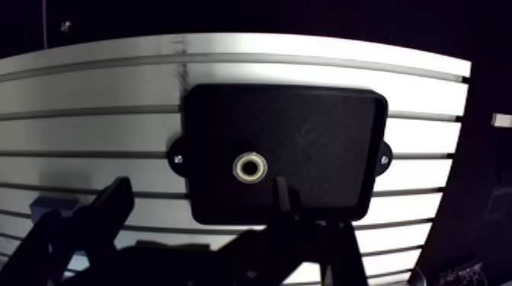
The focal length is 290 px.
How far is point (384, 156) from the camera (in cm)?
29.9
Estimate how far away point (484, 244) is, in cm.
164.6
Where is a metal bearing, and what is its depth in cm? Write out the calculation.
Position in the image: (249, 165)
Edges: (233, 167), (267, 167)
Size in the image = 267 - 233 = 34 px
True size: about 3.3 cm
Depth = focal length * true size / size in the image = 290 * 3.3 / 34 = 28.1 cm
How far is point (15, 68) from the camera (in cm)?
25.0
